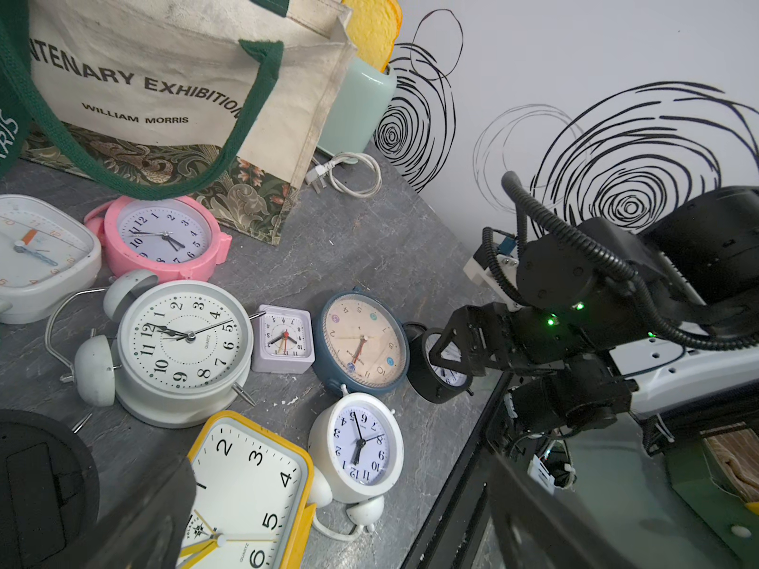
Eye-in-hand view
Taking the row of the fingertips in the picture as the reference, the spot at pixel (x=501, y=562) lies below it.
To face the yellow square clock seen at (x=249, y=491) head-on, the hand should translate 0.071 m left and 0.154 m down.
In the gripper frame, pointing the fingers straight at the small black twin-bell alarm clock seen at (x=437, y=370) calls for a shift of 0.119 m right and 0.177 m down.
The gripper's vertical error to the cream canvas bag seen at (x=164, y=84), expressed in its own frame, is 0.110 m up.
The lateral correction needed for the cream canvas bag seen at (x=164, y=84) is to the left.
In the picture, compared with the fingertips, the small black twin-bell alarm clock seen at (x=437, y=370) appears higher.
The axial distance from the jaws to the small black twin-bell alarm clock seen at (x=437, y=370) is 0.248 m.
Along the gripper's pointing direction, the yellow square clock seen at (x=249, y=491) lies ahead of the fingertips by 0.090 m.
